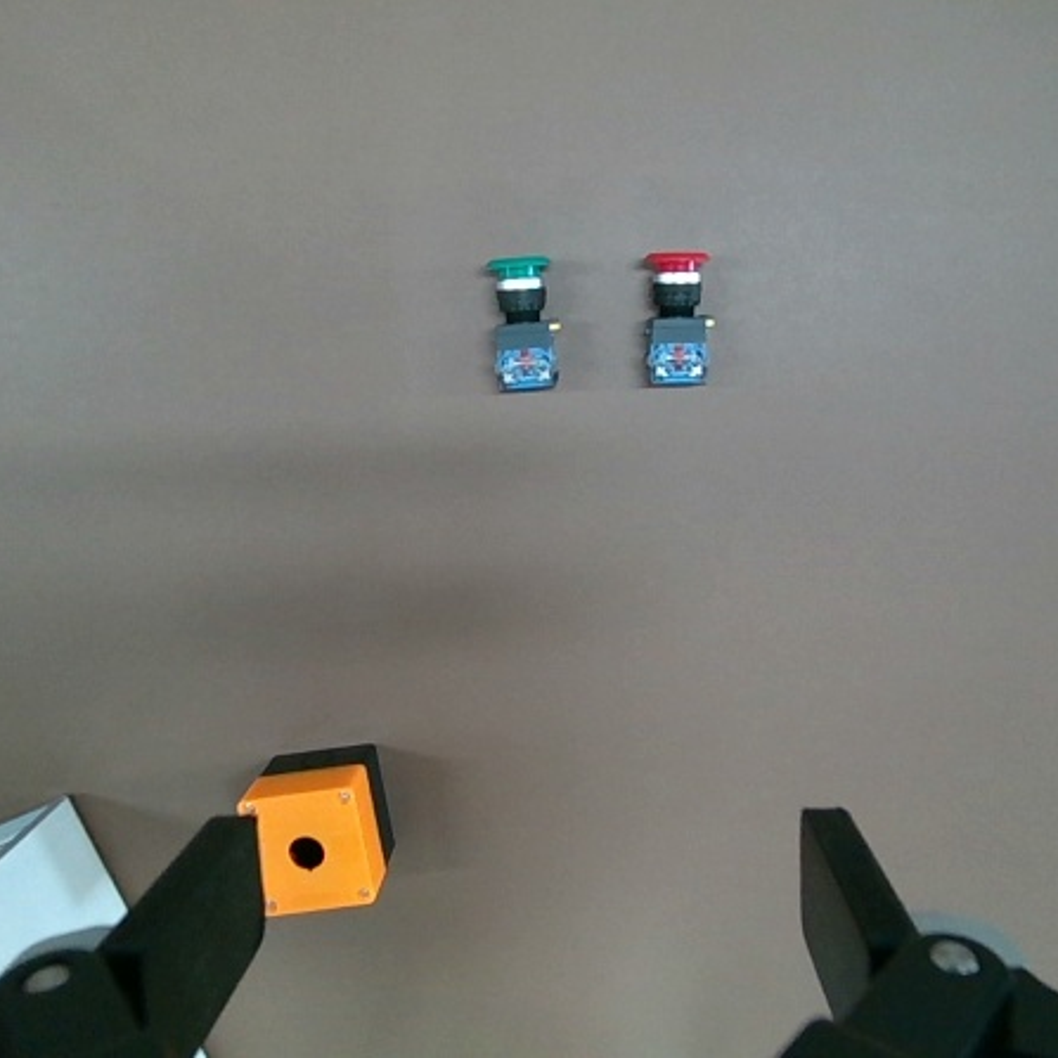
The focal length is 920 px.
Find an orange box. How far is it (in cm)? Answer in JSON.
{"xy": [315, 803], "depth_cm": 56.1}
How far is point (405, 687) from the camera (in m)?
0.611
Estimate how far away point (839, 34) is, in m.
0.538
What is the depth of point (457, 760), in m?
0.620
